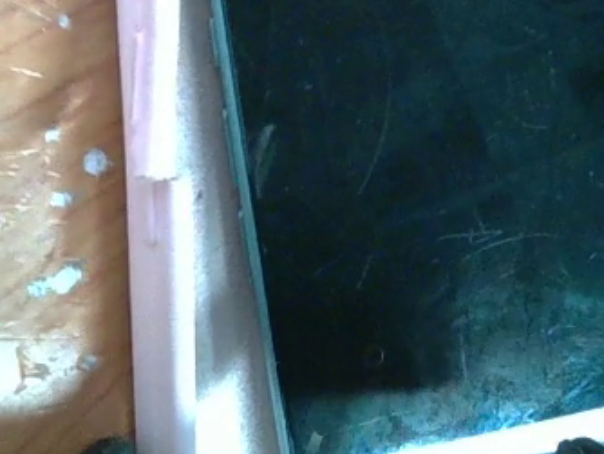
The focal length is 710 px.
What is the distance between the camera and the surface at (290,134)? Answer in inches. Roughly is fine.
Around 4in.
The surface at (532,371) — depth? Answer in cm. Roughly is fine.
Around 11cm.
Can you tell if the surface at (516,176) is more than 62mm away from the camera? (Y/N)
Y.
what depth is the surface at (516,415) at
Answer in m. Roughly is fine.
Around 0.11m.
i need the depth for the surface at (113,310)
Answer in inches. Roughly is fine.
Around 4in.
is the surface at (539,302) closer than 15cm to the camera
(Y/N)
Y.
